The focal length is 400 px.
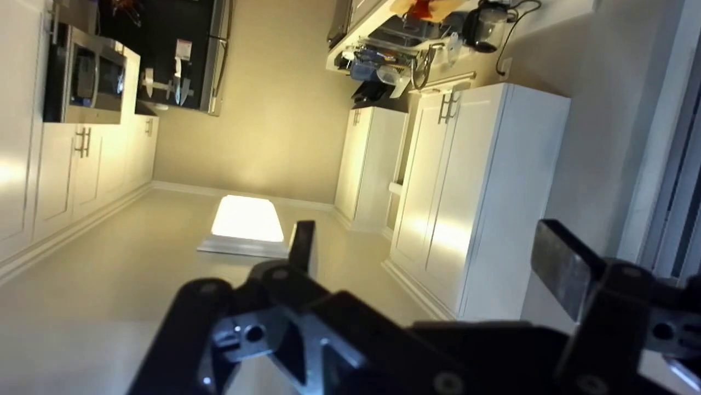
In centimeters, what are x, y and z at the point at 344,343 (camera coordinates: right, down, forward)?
(-0.2, 3.0, 8.3)

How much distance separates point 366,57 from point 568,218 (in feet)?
8.524

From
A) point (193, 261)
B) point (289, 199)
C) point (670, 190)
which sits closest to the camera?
point (670, 190)

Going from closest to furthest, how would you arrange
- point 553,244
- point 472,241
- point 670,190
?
point 553,244, point 670,190, point 472,241

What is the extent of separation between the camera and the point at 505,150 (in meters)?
1.732

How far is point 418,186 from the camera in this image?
2421mm

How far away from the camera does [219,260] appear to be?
2.230 m

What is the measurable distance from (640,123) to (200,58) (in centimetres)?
329.7

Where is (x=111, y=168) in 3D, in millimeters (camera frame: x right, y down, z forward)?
(-1664, -205, 2778)

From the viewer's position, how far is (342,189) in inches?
171.64

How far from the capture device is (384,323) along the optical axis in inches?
3.54

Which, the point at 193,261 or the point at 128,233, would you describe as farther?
the point at 128,233

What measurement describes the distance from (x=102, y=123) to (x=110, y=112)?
175mm

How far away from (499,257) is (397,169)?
2.180 meters

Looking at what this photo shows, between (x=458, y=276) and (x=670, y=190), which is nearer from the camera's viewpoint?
(x=670, y=190)

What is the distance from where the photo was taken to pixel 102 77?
225.0cm

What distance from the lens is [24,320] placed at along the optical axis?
1.316 m

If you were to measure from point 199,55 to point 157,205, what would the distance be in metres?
1.352

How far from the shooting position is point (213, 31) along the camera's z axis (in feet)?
11.670

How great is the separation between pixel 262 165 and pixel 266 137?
0.304 meters

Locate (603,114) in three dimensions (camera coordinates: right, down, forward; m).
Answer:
(0.986, -0.330, 1.581)

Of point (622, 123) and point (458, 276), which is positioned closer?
point (622, 123)

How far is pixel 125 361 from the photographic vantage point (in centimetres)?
119.7
